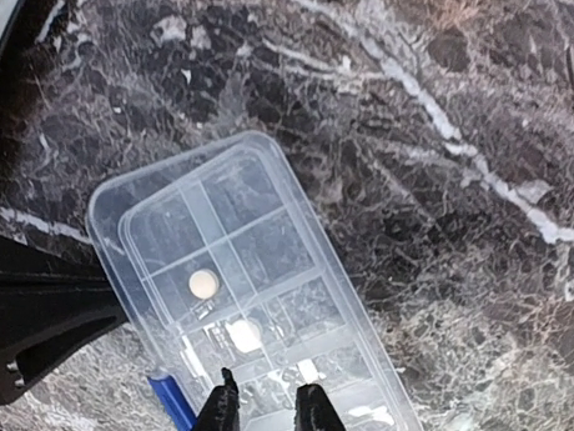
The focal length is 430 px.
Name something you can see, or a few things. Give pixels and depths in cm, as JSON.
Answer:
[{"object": "box", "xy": [253, 297], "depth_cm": 16.2}]

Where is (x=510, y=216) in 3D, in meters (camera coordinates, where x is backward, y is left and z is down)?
(-0.142, -0.082, 0.001)

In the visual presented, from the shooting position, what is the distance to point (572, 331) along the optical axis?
14.0 centimetres

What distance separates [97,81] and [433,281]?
16.2cm

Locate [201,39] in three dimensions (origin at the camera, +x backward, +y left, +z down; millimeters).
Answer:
(-159, 34, -70)

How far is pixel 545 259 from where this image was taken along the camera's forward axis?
0.460ft

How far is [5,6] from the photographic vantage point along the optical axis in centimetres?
16.1

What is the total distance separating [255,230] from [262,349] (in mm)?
47

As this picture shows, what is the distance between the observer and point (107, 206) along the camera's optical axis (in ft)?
0.559

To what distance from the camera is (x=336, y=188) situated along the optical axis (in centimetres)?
15.4

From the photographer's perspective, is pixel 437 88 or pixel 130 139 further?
pixel 130 139

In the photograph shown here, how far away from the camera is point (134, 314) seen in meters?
0.159

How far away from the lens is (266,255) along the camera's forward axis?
0.160m

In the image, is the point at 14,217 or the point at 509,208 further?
the point at 14,217

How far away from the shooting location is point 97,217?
0.170m

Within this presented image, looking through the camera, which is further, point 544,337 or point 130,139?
point 130,139

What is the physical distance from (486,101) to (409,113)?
0.029m

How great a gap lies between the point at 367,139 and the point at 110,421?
18.1 cm
